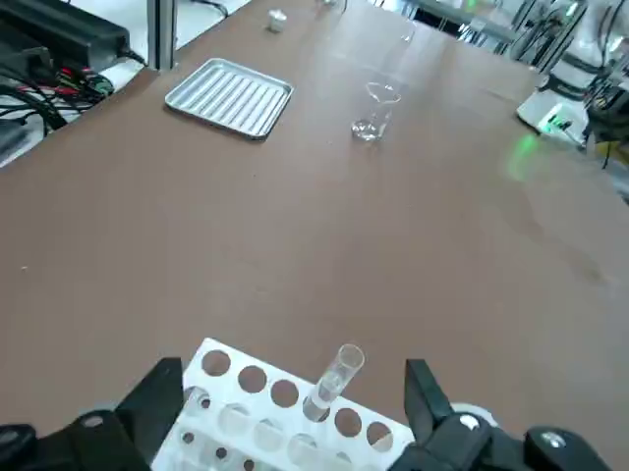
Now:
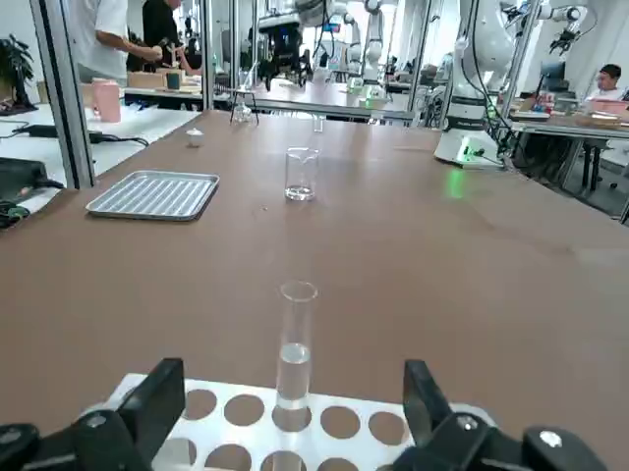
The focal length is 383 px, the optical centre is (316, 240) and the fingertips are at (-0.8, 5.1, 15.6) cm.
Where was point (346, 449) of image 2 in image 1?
[348, 446]
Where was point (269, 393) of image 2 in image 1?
[304, 385]
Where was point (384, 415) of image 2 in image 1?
[382, 425]
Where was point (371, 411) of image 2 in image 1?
[372, 420]
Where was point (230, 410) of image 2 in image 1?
[274, 391]
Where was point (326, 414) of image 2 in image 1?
[340, 413]
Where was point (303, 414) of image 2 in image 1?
[325, 411]
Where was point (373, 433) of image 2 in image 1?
[370, 438]
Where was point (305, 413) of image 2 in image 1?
[326, 410]
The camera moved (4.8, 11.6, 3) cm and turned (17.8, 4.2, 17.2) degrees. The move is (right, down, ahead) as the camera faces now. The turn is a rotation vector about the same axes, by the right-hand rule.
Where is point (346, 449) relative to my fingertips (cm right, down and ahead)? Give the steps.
Same point in image 1: (348, 446)
Lens distortion: small
With the camera's turn undone = (348, 446) rotated by (-17.8, -4.2, -17.2) degrees = (419, 610)
Disparity in y = 610 - 449 = 161 px
Pixels from centre = 610 - 240 = 370 px
Depth = (focal length · move down - pixels from centre · move ahead) / disparity = (383 · 11.6 - 370 · 3) / 161 = (4442.8 - 1110) / 161 = 3332.8 / 161 = 20.7 cm
Right of the camera = (x - centre x) · depth / focal length = (346 - 316) · 20.7 / 383 = 1.6 cm
Down from the camera = (y - centre y) · depth / focal length = (449 - 240) · 20.7 / 383 = 11.3 cm
From the fingertips = (right, down, depth) - fingertips = (1.6, 11.3, 20.7) - (-0.8, 5.1, 15.6) = (2.4, 6.2, 5.1) cm
Would closing now pinch that exact spot? no
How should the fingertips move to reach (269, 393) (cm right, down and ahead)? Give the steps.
Same point in image 1: (304, 385)
Lens distortion: small
With the camera's turn undone = (304, 385) rotated by (-17.8, -4.2, -17.2) degrees = (343, 544)
Disparity in y = 544 - 393 = 151 px
Pixels from centre = 544 - 240 = 304 px
Depth = (focal length · move down - pixels from centre · move ahead) / disparity = (383 · 11.6 - 304 · 3) / 151 = (4442.8 - 912) / 151 = 3530.8 / 151 = 23.4 cm
Right of the camera = (x - centre x) · depth / focal length = (269 - 316) · 23.4 / 383 = -2.9 cm
Down from the camera = (y - centre y) · depth / focal length = (393 - 240) · 23.4 / 383 = 9.3 cm
From the fingertips = (right, down, depth) - fingertips = (-2.9, 9.3, 23.4) - (-0.8, 5.1, 15.6) = (-2.1, 4.2, 7.8) cm
Would closing now pinch that exact spot? no
